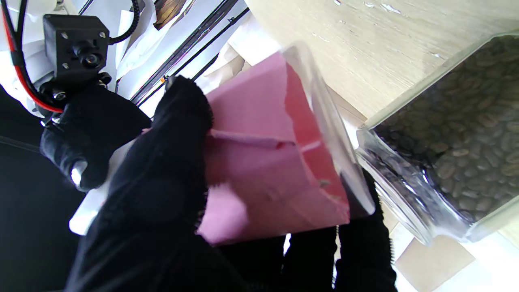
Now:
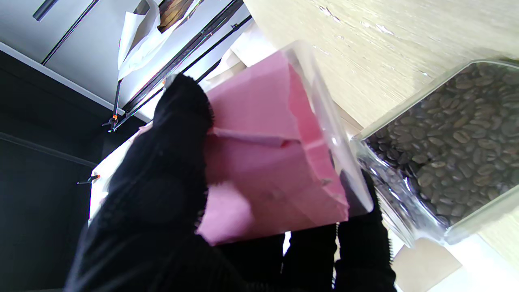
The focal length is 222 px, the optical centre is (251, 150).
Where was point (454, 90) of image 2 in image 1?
[475, 68]
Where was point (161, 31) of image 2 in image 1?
[158, 28]
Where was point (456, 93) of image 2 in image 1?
[478, 71]
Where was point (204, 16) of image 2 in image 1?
[201, 11]
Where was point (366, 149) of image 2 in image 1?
[375, 139]
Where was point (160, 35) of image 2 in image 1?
[157, 33]
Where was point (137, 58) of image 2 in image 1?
[135, 56]
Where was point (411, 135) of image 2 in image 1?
[427, 120]
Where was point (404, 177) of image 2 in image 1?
[421, 169]
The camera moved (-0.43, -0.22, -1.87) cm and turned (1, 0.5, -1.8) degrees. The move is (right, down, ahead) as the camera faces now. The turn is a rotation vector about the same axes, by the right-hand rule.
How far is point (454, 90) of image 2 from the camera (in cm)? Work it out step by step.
Same point in image 1: (475, 68)
Lens distortion: too large to triangulate
Estimated depth ≈ 16.8 cm
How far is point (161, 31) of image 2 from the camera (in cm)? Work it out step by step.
Same point in image 1: (158, 28)
Lens distortion: small
With the camera's turn undone = (158, 28) rotated by (-1, -0.5, 1.8) degrees = (160, 30)
Shift in x = 160 − 161 = -1 px, too small to triangulate
Estimated depth ≈ 216.8 cm
